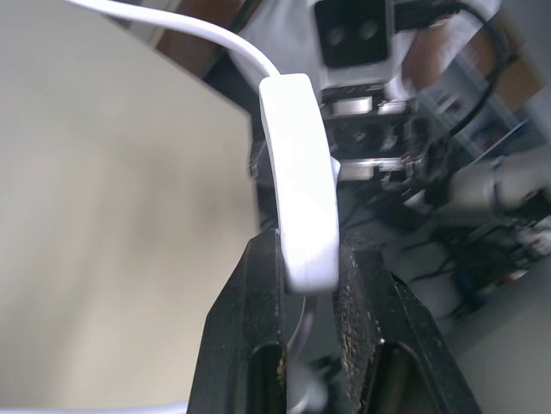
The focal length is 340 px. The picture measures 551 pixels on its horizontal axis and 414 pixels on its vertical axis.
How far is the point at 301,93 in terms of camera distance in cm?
9.6

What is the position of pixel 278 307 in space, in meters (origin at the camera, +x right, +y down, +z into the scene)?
(0.001, 0.019, 0.065)

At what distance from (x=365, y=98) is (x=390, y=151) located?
3.4 centimetres

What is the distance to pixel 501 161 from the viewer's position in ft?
0.995

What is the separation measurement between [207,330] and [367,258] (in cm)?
3.8

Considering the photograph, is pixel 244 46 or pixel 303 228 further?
pixel 244 46

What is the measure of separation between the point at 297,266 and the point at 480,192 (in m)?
0.285

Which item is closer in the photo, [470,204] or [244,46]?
[244,46]

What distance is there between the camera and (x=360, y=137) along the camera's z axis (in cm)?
19.7

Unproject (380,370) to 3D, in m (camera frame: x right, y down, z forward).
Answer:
(0.019, 0.030, 0.061)

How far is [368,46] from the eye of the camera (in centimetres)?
18.3

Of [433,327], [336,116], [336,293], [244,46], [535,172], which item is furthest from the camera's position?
[535,172]

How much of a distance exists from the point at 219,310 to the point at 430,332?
1.61 inches

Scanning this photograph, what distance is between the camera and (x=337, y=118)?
19.5cm

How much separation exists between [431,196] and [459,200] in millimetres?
26

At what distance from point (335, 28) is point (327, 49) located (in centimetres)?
1.3

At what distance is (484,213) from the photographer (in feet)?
0.997

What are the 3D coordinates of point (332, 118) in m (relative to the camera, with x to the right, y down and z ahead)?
(0.033, -0.052, 0.196)

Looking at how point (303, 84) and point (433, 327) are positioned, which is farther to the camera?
point (303, 84)

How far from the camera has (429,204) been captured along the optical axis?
34.2cm

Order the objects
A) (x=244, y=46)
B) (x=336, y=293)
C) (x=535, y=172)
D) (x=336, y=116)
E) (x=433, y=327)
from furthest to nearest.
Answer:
(x=535, y=172)
(x=336, y=116)
(x=244, y=46)
(x=336, y=293)
(x=433, y=327)

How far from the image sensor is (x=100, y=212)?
1.000ft

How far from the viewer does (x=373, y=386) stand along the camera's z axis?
64mm
